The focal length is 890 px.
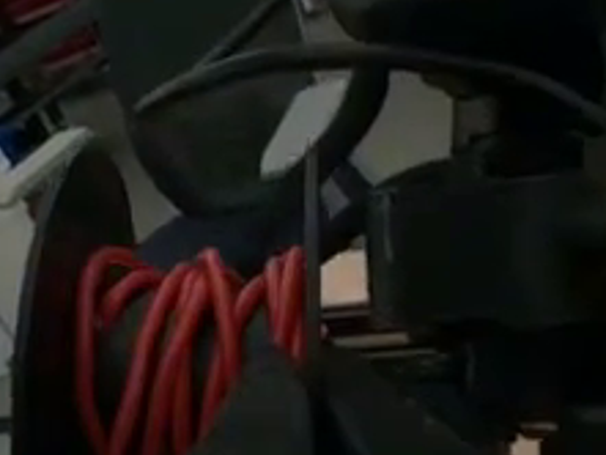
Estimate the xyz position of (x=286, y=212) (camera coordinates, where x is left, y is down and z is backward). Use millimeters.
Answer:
(33, -27, -1618)

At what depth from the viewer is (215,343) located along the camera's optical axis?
121 millimetres

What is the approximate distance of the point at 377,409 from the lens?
8.7 centimetres

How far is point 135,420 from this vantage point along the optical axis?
0.119m

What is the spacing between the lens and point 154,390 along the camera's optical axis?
0.119 meters

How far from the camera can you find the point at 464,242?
204 mm

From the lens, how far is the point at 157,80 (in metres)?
1.676

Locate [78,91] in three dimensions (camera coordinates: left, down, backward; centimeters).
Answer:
(108.5, -65.1, -421.5)

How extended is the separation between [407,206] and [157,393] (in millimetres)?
105

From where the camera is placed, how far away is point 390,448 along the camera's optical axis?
3.11 inches

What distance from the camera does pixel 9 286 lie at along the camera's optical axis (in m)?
2.563

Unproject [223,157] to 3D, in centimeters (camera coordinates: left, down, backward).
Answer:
(15.5, -13.4, -170.4)

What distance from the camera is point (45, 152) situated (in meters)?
1.685

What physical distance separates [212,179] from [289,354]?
164.4 centimetres
